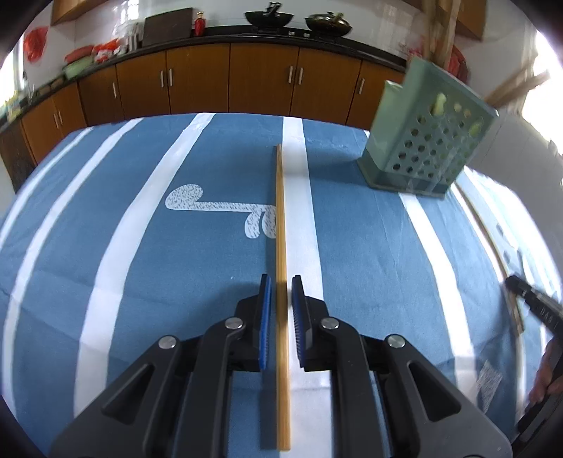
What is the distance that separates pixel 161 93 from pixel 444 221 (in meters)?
1.418

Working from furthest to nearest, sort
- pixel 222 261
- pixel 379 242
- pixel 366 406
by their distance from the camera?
pixel 379 242 → pixel 222 261 → pixel 366 406

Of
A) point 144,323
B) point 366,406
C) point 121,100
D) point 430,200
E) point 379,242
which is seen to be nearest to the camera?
point 366,406

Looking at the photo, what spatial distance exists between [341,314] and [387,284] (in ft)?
0.144

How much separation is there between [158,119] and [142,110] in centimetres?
116.9

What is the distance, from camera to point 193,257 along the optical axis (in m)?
0.133

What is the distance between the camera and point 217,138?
0.232 meters

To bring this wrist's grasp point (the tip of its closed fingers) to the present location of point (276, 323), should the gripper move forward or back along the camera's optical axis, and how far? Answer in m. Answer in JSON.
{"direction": "back", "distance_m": 0.018}

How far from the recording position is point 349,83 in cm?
101.0

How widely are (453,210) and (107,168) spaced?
0.420 metres

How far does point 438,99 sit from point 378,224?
127 mm

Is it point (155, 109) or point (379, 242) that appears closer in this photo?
point (379, 242)

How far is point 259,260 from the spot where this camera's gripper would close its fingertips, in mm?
22

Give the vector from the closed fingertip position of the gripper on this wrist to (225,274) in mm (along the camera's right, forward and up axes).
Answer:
(-34, -2, 8)

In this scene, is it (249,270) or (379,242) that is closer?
(249,270)

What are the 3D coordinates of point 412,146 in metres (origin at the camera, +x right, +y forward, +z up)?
(0.123, 0.164, 0.078)

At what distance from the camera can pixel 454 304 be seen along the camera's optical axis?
0.127 meters

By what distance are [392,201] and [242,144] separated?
17.2cm

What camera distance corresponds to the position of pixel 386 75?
0.939m

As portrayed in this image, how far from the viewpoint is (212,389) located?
4.6 centimetres

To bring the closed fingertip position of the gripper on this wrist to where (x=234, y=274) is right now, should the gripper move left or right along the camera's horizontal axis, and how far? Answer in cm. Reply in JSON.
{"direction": "left", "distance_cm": 2.8}

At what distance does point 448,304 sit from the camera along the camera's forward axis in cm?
12.8

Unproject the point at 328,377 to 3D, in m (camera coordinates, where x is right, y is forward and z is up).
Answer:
(0.026, 0.094, -0.079)

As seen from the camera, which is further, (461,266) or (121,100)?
(121,100)

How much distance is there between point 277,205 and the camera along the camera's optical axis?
16.9 centimetres

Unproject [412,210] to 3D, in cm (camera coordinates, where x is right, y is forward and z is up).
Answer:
(13.6, 19.3, 2.1)

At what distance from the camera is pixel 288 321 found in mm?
113
